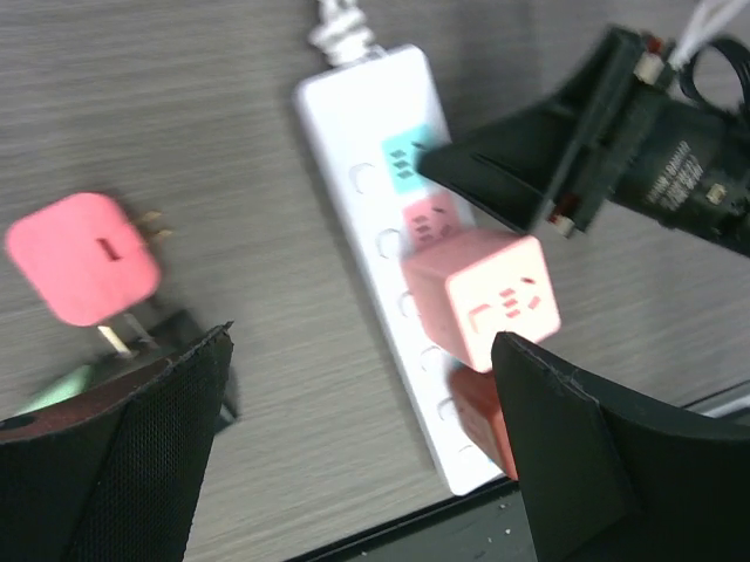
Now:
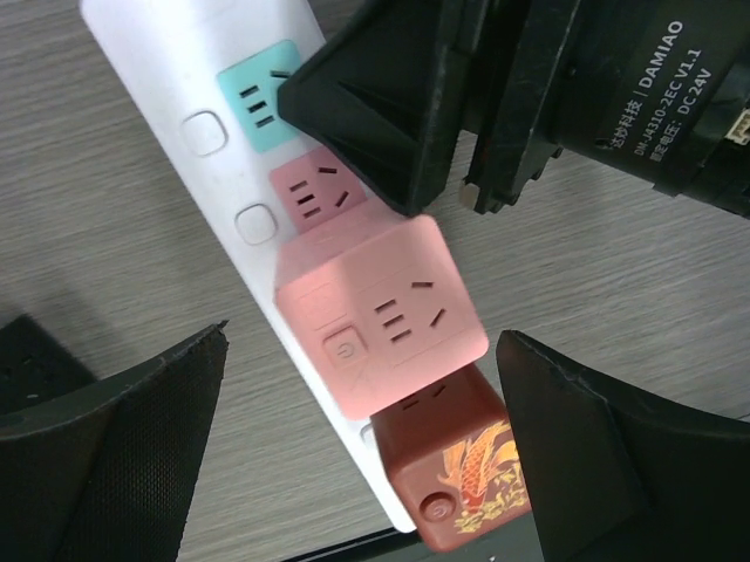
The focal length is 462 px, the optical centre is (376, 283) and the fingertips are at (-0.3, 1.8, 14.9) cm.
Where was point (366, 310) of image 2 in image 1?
[495, 295]
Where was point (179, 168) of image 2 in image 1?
[346, 199]
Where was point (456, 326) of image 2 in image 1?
[544, 309]
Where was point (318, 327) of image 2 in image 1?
[466, 305]
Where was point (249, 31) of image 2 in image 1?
[404, 116]
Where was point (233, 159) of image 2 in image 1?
[381, 197]
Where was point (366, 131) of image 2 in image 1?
[495, 185]
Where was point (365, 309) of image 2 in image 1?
[495, 295]
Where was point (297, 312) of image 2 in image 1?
[456, 294]
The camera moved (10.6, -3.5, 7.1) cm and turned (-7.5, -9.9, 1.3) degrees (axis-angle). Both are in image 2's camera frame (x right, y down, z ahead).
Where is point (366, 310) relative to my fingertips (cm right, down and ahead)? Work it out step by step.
Match in image 1: (495, 295)
Lens distortion: small
With the camera's turn undone = (495, 295) rotated by (7.5, 9.9, -1.3) degrees = (586, 229)
Parallax in x = 586 - 366 = 220 px
Pixels from centre = 586 - 376 = 210 px
Depth = (focal length * move right - pixels from centre * move ahead) / parallax = (462 * 10.6 - 210 * 7.1) / 220 = (4897.2 - 1491) / 220 = 3406.2 / 220 = 15.5 cm
Right of the camera = (x - centre x) * depth / focal length = (366 - 376) * 15.5 / 462 = -0.3 cm
Down from the camera = (y - centre y) * depth / focal length = (310 - 283) * 15.5 / 462 = 0.9 cm
Offset = (right, down, depth) - fingertips = (-0.3, 0.9, 15.5) - (-0.3, 1.8, 14.9) = (0.0, -0.9, 0.6) cm
Is that point where the fingertips would close? maybe
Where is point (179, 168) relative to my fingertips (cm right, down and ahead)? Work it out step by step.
Match in image 1: (346, 199)
Lens distortion: small
With the camera's turn undone = (346, 199) rotated by (7.5, 9.9, -1.3) degrees = (424, 134)
Parallax in x = 424 - 179 = 245 px
Pixels from centre = 424 - 376 = 48 px
Depth = (focal length * move right - pixels from centre * move ahead) / parallax = (462 * 10.6 - 48 * 7.1) / 245 = (4897.2 - 340.8) / 245 = 4556.4 / 245 = 18.6 cm
Right of the camera = (x - centre x) * depth / focal length = (179 - 376) * 18.6 / 462 = -7.9 cm
Down from the camera = (y - centre y) * depth / focal length = (168 - 283) * 18.6 / 462 = -4.6 cm
Offset = (right, down, depth) - fingertips = (-7.9, -4.6, 18.6) - (-0.3, 1.8, 14.9) = (-7.6, -6.4, 3.7) cm
Is that point where the fingertips would close? no
